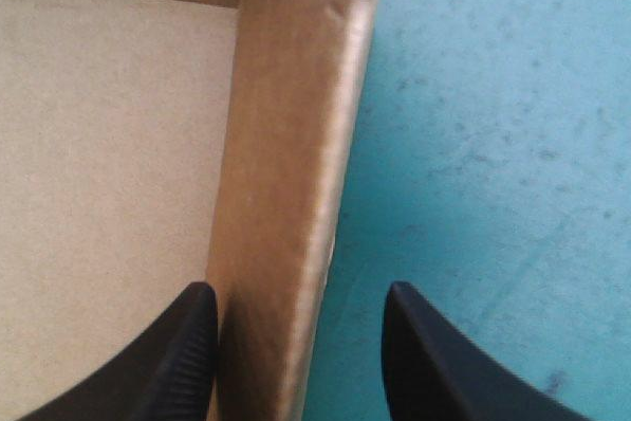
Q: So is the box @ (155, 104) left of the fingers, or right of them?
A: left
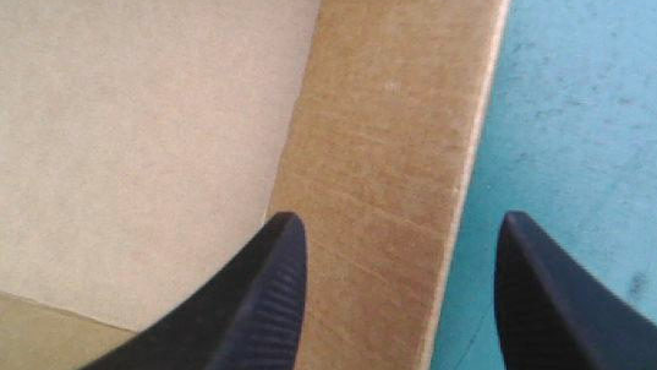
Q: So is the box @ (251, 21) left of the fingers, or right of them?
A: left
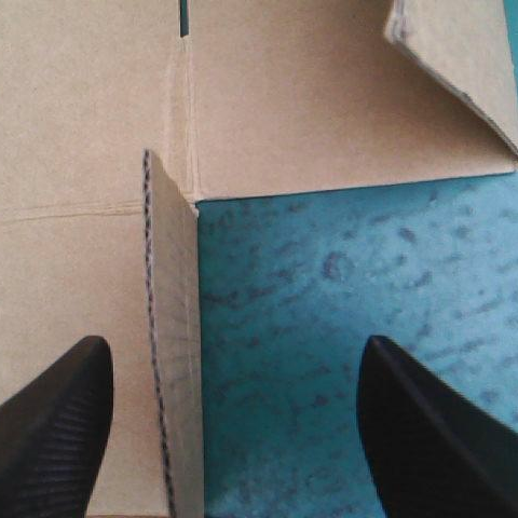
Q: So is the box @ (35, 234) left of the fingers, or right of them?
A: left
